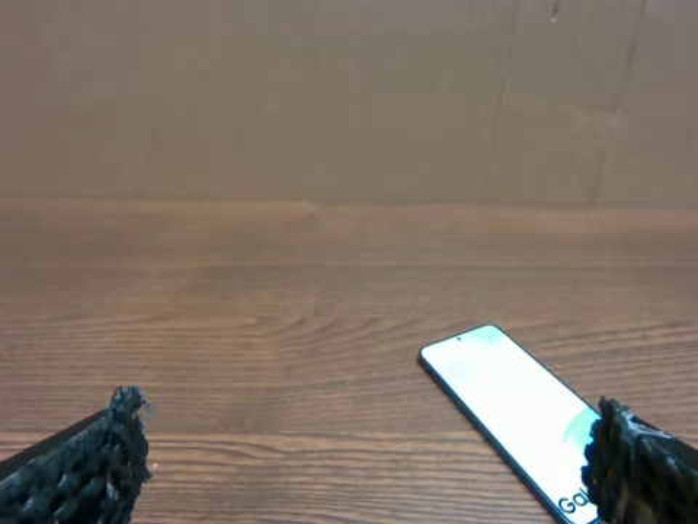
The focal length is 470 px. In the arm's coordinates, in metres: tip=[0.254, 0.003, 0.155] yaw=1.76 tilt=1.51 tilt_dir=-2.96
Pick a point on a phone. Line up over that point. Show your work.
Phone: at (532, 417)
Where the gripper would land: below the picture
Gap right in the picture ≈ 0.110 m
Gap up in the picture ≈ 0.149 m
Picture right, in the arm's axes = (cos(yaw), sin(yaw)) = (cos(1.76), sin(1.76)) = (-0.188, 0.982)
Picture up, in the arm's axes = (-sin(yaw), cos(yaw)) = (-0.982, -0.188)
Move = gap right × picture right + gap up × picture up = 0.110 × (-0.188, 0.982) + 0.149 × (-0.982, -0.188) = (-0.167, 0.080) m
Goal = tip + move = (0.254, 0.003) + (-0.167, 0.080) = (0.087, 0.083) m
Length of the move = √((-0.167)² + 0.080²) = 0.185 m
Lined up to begin with (within 0.02 m)? 0.185 ≥ 0.02, so no
